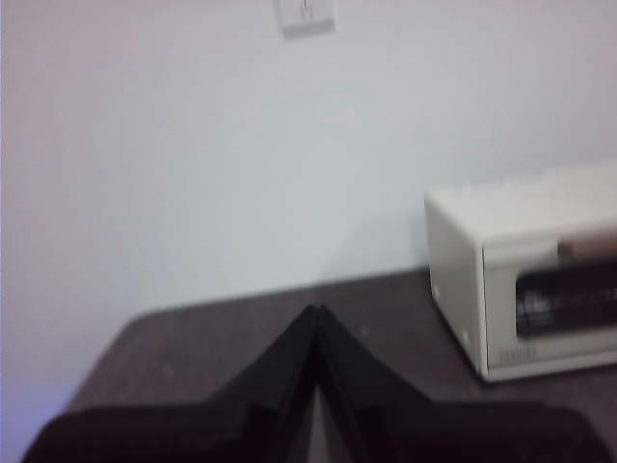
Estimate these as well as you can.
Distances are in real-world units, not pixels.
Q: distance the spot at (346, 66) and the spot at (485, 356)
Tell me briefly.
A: Just about 0.506 meters.
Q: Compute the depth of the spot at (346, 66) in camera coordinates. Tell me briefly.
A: The depth is 0.739 meters.
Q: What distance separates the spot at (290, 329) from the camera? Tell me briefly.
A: The camera is 0.113 meters from the spot at (290, 329).
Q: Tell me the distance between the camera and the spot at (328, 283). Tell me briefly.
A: Maybe 0.847 meters.
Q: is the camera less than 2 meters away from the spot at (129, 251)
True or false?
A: true
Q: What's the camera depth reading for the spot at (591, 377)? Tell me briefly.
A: It's 0.507 meters away.
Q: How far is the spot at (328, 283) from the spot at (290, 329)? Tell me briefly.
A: 0.739 meters or so.
